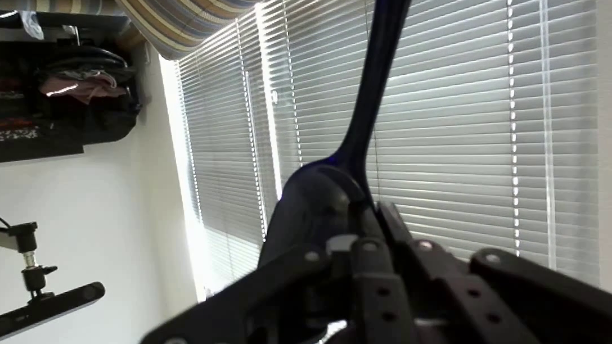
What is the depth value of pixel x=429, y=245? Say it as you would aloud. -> thirteen centimetres
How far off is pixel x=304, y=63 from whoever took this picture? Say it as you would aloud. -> one hundred thirty-two centimetres
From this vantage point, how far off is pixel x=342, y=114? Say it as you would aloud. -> one hundred twenty-four centimetres
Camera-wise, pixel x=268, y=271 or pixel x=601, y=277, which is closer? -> pixel x=268, y=271
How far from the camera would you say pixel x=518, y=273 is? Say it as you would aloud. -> eleven centimetres
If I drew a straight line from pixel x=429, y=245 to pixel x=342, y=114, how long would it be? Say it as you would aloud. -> one hundred thirteen centimetres
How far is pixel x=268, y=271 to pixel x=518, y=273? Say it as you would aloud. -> seven centimetres
